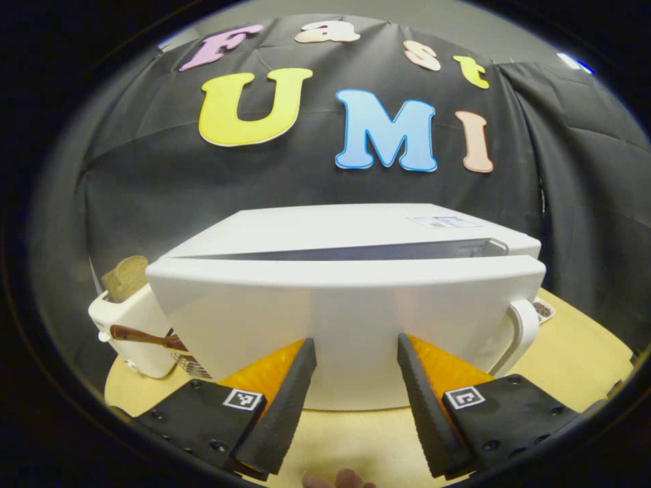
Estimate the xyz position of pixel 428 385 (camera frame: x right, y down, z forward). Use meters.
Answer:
(0.046, 0.077, 0.072)

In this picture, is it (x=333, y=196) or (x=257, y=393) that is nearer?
(x=257, y=393)

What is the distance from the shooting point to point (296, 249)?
175 mm

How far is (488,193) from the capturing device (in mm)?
676

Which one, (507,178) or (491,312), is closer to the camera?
(491,312)

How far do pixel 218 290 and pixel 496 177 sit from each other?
1.01 m

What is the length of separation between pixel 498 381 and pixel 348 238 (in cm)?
17.4

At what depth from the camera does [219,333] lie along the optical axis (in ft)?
0.49

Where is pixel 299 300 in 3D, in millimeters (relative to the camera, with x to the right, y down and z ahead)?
(-17, 40, 130)

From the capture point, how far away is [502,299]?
120mm

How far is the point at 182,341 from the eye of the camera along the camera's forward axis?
0.16m

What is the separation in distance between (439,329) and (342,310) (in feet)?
0.25

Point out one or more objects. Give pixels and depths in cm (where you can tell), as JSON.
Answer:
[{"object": "smooth white microwave", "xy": [354, 298], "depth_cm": 12.7}, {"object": "toaster", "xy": [153, 316]}, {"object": "wooden table", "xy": [571, 352]}]

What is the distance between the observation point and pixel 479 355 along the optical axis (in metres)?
0.14

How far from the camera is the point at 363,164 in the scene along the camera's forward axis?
610 millimetres

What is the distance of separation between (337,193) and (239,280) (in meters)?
0.54

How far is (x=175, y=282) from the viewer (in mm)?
134

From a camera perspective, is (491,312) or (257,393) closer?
(257,393)
